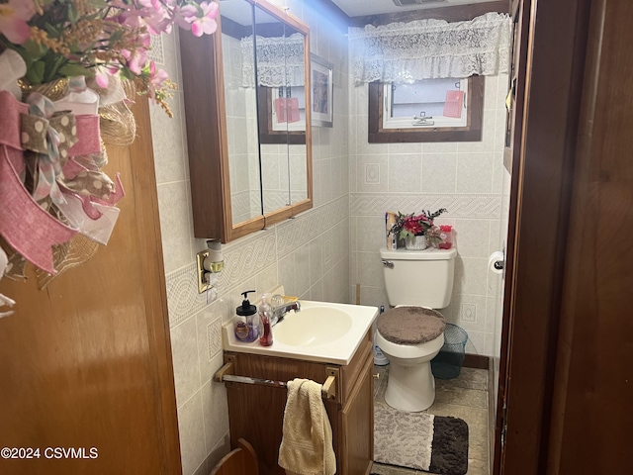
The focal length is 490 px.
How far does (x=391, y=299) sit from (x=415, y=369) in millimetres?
535

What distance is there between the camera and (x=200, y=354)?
5.18ft

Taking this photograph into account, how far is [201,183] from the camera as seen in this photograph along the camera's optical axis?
4.82ft

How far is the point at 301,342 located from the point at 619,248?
1480mm

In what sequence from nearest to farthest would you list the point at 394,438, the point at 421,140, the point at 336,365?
the point at 336,365 < the point at 394,438 < the point at 421,140

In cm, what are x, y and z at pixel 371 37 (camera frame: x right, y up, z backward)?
(34, 123, -301)

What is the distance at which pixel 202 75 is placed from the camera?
140 centimetres

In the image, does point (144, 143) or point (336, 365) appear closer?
point (144, 143)

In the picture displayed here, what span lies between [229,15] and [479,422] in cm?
236

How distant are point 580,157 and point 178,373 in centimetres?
122

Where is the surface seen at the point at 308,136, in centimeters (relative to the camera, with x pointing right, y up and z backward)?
(-4, 46, -222)

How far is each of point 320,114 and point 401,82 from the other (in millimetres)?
770

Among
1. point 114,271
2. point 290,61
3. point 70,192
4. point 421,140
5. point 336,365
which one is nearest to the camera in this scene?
point 70,192

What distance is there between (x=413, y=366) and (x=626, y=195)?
7.27ft

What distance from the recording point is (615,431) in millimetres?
719

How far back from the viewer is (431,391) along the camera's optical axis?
2.85 m

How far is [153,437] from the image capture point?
1301mm

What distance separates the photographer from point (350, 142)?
10.5 feet

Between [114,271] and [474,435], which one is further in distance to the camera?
[474,435]

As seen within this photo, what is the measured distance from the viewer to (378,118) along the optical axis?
10.2ft

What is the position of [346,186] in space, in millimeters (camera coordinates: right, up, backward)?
(199, 336, -3219)

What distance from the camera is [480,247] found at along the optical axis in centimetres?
310

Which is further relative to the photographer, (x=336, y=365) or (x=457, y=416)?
(x=457, y=416)
